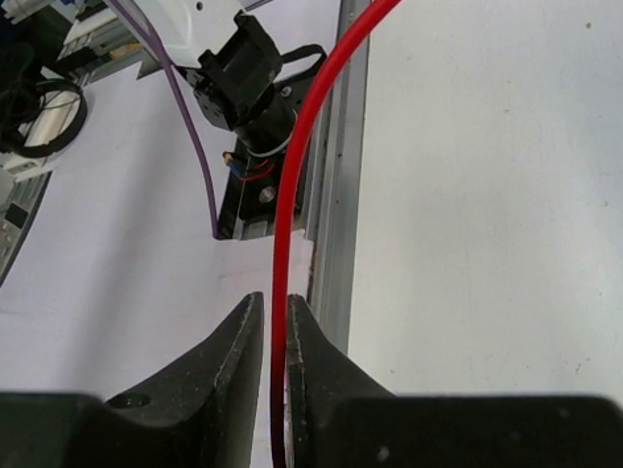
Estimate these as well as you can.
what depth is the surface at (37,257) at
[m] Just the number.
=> 0.703
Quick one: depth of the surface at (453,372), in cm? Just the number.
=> 34.7
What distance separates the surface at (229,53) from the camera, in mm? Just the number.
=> 446
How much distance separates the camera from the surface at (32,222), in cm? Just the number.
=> 76.2
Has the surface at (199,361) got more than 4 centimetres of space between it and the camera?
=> Yes.
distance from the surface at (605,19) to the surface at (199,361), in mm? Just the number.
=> 491
